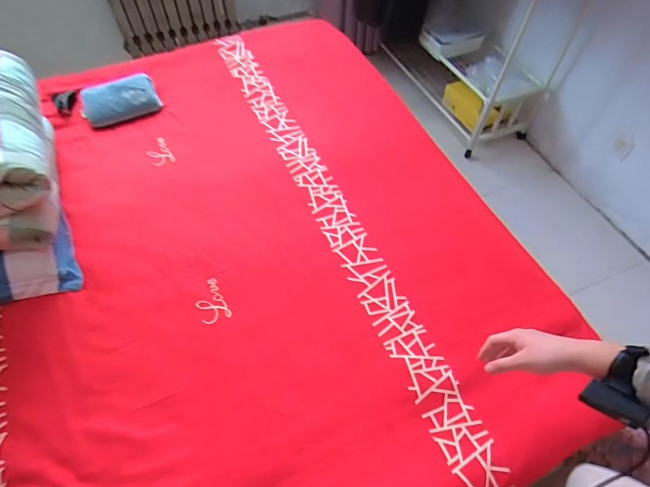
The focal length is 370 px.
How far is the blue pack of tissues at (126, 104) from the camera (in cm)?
130.2
